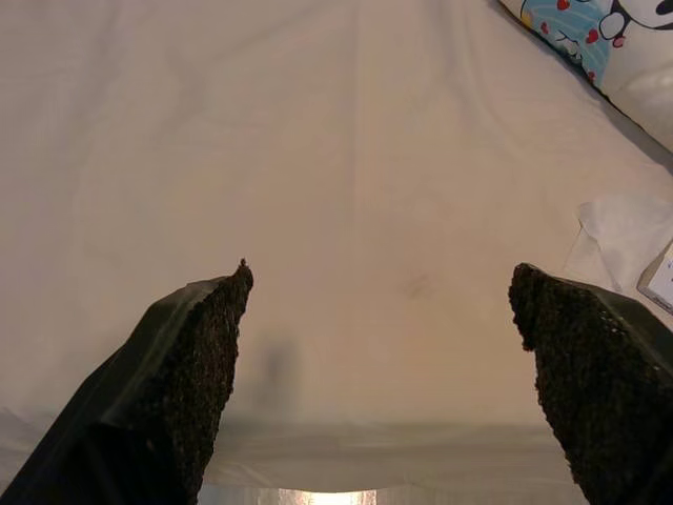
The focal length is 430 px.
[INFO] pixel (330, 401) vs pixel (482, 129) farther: Pixel (482, 129).
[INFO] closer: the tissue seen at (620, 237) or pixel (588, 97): The tissue seen at (620, 237).
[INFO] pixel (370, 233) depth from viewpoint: 0.408 m.
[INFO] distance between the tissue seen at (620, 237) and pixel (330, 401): 0.331 m.
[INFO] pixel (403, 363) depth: 0.364 m.
